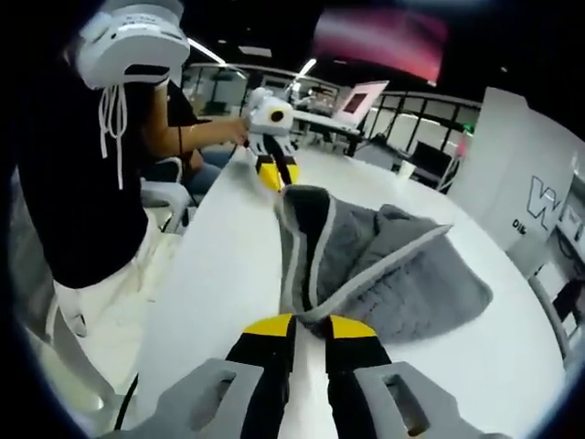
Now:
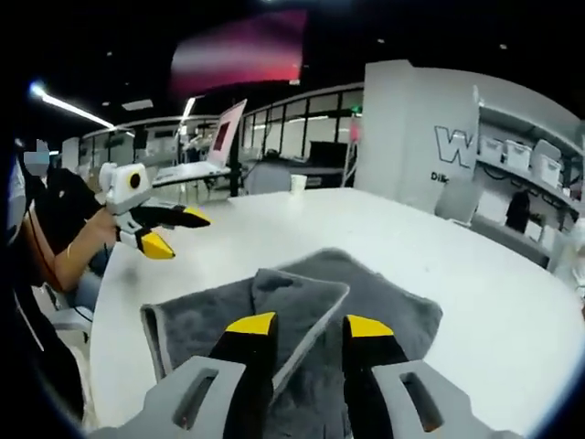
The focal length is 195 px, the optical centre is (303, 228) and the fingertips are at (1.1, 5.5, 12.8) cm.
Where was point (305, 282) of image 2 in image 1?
[418, 220]
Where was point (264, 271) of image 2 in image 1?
[390, 206]
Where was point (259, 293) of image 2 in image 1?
[382, 217]
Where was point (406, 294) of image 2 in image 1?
[471, 272]
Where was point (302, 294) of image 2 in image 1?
[416, 226]
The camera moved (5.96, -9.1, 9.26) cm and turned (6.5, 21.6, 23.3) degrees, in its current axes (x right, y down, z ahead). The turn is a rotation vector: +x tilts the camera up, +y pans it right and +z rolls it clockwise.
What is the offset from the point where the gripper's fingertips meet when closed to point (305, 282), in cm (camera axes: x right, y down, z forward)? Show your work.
Match in image 1: (418, 220)
Lens distortion: too large to triangulate
Estimated depth ≈ 22.6 cm
Right of the camera ≈ 0.3 cm
Down from the camera ≈ 6.4 cm
From the fingertips = (right, down, depth) − fingertips = (0.3, 6.4, 22.6) − (1.1, 5.5, 12.8) = (-0.8, 0.9, 9.8) cm
Between the fingers? no
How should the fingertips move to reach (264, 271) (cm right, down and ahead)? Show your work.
Match in image 1: (390, 206)
Lens distortion: too large to triangulate
Estimated depth ≈ 25.5 cm
Right of the camera ≈ -5.2 cm
Down from the camera ≈ 5.8 cm
From the fingertips = (right, down, depth) − fingertips = (-5.2, 5.8, 25.5) − (1.1, 5.5, 12.8) = (-6.3, 0.3, 12.7) cm
Between the fingers? no
